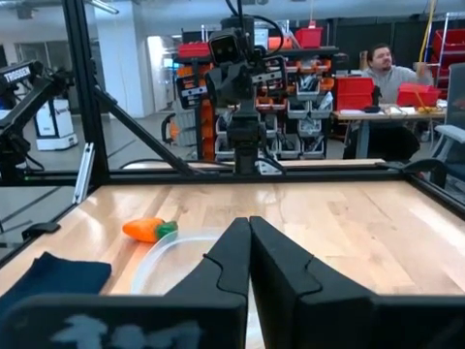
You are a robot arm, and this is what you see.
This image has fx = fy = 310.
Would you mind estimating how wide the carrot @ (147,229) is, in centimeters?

My estimate is 4.0 centimeters.

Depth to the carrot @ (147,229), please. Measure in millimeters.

509 millimeters or so.

